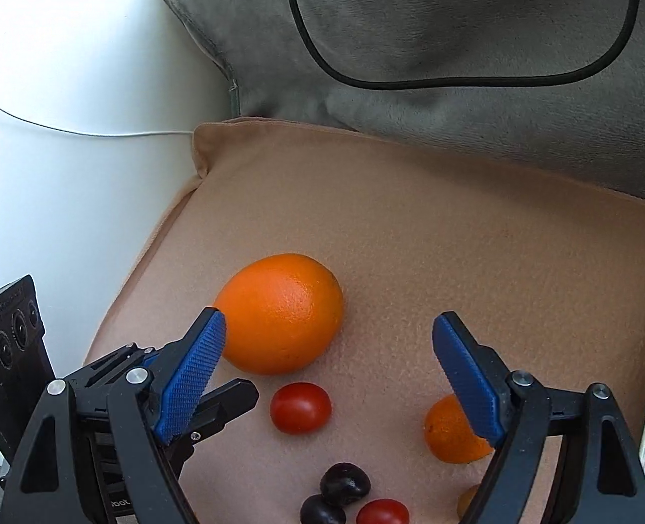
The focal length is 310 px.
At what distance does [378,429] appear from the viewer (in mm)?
142

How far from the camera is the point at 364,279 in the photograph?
0.183 metres

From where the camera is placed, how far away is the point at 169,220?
0.313 m

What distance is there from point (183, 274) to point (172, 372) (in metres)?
0.210

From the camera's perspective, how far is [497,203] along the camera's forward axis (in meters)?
0.159

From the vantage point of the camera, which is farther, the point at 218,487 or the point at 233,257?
the point at 233,257

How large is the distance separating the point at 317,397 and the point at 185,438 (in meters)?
0.070

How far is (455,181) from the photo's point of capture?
0.585ft

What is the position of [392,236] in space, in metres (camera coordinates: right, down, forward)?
(0.043, -0.015, 0.186)

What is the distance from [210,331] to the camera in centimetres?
10.1

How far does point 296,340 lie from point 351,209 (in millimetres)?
103

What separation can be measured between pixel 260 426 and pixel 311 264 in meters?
0.108

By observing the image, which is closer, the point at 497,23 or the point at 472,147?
the point at 497,23

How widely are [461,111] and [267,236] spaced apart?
16.4 centimetres

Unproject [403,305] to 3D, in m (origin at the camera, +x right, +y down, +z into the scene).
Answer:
(0.044, 0.024, 0.166)

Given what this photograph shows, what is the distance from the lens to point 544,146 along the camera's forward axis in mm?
115

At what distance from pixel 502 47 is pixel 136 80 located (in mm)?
308

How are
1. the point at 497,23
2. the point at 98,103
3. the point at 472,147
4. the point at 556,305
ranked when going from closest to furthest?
the point at 497,23, the point at 556,305, the point at 472,147, the point at 98,103

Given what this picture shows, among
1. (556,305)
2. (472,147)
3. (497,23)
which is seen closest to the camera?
(497,23)

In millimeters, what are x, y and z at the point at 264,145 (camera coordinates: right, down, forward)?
(-57, -112, 279)

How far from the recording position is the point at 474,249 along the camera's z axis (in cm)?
15.7

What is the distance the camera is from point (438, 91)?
14.7 cm
